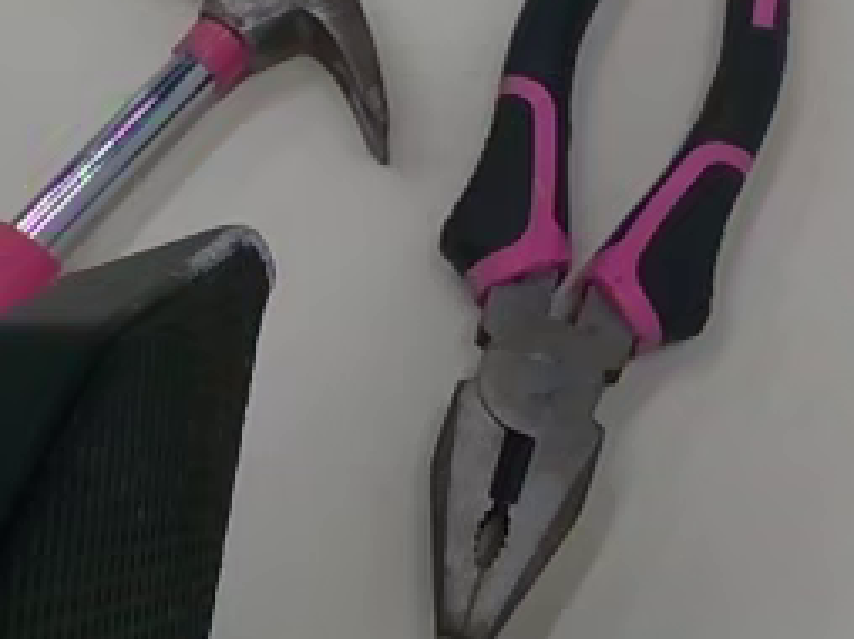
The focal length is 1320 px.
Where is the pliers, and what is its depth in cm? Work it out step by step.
Location: (519, 448)
Opposite edges: (446, 228), (708, 313)
Apparent span = sqrt((708 - 446)^2 + (313 - 228)^2) = 275 px
Actual span: about 4.7 cm
Depth = focal length * actual span / apparent span = 1320 * 4.7 / 275 = 22.6 cm
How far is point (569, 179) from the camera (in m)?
0.241
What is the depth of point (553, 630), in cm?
20.5
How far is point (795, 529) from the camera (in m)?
0.217
